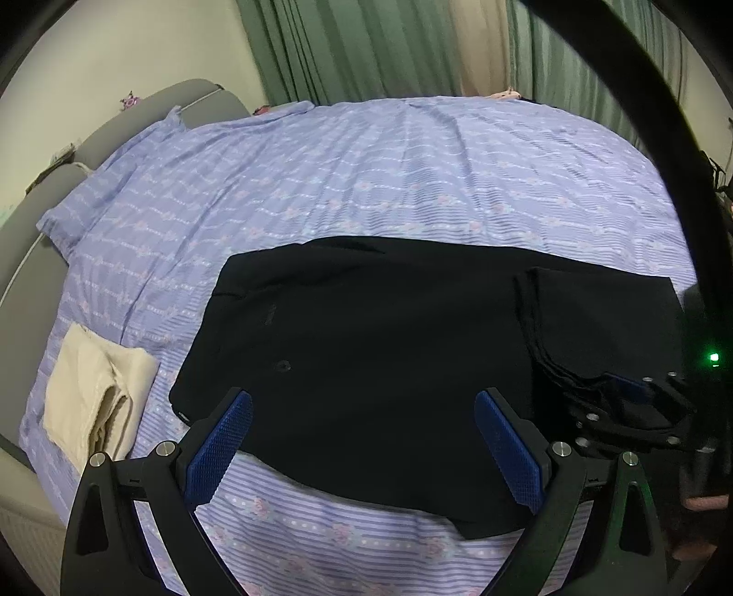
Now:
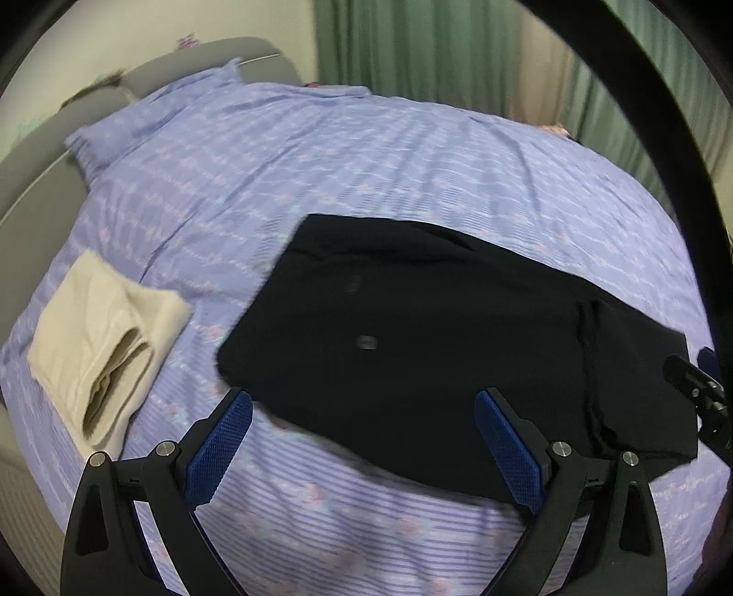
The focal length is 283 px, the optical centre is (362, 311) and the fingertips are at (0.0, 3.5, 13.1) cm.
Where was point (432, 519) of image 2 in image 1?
[363, 528]
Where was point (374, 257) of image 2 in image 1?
[285, 285]
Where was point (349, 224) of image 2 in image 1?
[261, 258]
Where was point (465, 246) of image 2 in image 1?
[372, 250]
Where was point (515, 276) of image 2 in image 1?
[432, 267]
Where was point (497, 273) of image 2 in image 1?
[411, 270]
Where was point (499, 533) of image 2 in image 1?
[436, 542]
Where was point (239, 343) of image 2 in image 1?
[184, 386]
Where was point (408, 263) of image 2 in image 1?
[318, 282]
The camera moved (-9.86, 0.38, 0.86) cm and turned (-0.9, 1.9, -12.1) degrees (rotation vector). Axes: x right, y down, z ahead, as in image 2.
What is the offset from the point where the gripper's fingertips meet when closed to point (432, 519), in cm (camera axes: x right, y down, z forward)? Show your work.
Same point in image 1: (363, 528)
Lens distortion: too large to triangulate
Depth ≈ 17.5 cm
Right of the camera ≈ 5.5 cm
Down from the camera ≈ 16.5 cm
Offset = (right, down, depth) − fingertips = (5.5, 16.5, 17.5) − (0.0, 3.5, 13.1) = (5.5, 13.0, 4.4) cm
Between the fingers? no
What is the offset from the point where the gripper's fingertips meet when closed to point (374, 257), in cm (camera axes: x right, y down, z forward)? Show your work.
Same point in image 1: (285, 285)
Lens distortion: small
Corrected for the turn = (285, 285) rotated by (0.9, -1.9, 12.1) degrees = (282, 264)
Parallax in x = 282 − 374 = -92 px
Pixels from centre = 282 − 362 = -80 px
Depth = (focal length × move right − pixels from centre × move ahead) / parallax = (283 × (-9.86) − (-80) × 0.86) / (-92) = (-2790.38 − (-68.8)) / (-92) = -2721.58 / (-92) = 29.6 cm
Right of the camera = (x − centre x) × depth / focal length = (374 − 362) × 29.6 / 283 = 1.3 cm
Down from the camera = (y − centre y) × depth / focal length = (257 − 311) × 29.6 / 283 = -5.6 cm
Offset = (right, down, depth) − fingertips = (1.3, -5.6, 29.6) − (0.0, 3.5, 13.1) = (1.3, -9.1, 16.5) cm
Between the fingers? no
